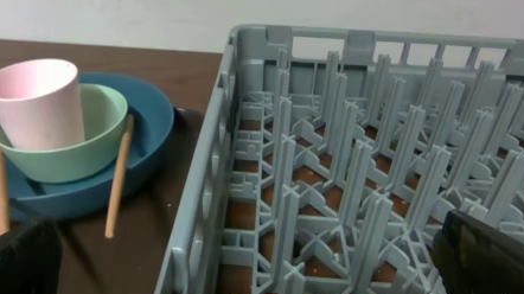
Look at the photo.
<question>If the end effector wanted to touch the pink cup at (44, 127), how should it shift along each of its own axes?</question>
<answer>left: 16.4 cm, down: 7.5 cm, forward: 20.6 cm</answer>
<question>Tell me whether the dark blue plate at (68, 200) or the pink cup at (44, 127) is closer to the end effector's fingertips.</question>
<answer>the dark blue plate</answer>
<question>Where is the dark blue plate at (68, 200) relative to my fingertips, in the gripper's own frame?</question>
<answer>left: 12.9 cm, down: 10.9 cm, forward: 15.4 cm</answer>
